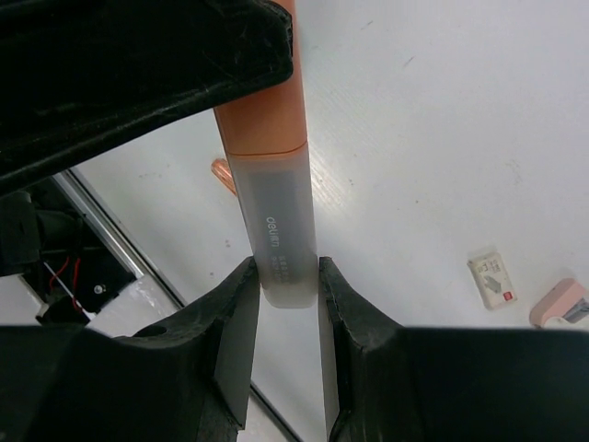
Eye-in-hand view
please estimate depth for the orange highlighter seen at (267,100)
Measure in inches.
It's 3.7 in away.
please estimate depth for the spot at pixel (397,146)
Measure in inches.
It's 16.2 in away.
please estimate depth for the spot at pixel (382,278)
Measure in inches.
It's 16.2 in away.
